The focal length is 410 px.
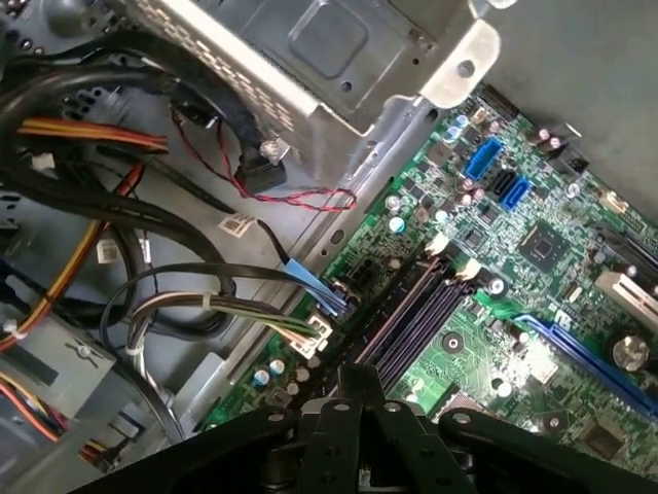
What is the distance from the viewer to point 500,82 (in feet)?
0.683

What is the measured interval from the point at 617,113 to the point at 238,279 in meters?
0.198

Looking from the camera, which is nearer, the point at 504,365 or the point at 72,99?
the point at 72,99

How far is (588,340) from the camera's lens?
0.741 feet

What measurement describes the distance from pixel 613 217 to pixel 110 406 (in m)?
0.281

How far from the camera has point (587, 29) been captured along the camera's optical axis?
0.489ft

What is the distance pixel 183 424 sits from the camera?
0.730ft

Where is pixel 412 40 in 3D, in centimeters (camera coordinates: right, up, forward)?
(4.6, 11.7, 22.5)

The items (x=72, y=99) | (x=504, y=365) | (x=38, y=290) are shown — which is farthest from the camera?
(x=504, y=365)

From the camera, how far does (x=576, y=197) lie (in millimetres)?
219

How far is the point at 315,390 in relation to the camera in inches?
8.35

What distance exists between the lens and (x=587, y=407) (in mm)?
229

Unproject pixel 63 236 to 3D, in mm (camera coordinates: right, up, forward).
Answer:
(-148, 8, 224)

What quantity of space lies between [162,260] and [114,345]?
0.050 meters

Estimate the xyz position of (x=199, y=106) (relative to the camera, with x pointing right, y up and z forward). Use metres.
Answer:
(-0.046, 0.052, 0.144)

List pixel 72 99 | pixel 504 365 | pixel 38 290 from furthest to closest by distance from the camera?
pixel 504 365, pixel 72 99, pixel 38 290

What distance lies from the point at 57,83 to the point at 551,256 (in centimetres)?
23.0

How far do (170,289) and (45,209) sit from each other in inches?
3.17

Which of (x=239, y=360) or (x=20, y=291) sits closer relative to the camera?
(x=20, y=291)

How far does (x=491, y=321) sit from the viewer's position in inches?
8.76

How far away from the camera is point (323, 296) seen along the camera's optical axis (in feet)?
0.650

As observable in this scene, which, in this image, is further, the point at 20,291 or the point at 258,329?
the point at 258,329

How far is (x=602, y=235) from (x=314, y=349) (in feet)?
0.551
